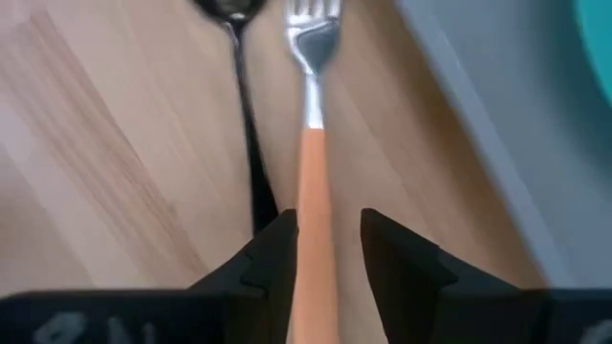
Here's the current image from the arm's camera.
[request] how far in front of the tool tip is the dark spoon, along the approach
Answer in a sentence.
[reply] I'd say 5 cm.
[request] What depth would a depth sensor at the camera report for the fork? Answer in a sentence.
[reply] I'd estimate 13 cm.
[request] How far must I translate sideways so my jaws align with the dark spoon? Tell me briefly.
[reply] Roughly 4 cm left for the dark spoon.
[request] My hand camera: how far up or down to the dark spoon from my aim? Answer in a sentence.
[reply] Moving 7 cm up aligns it.
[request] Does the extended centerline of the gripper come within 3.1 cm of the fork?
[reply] no
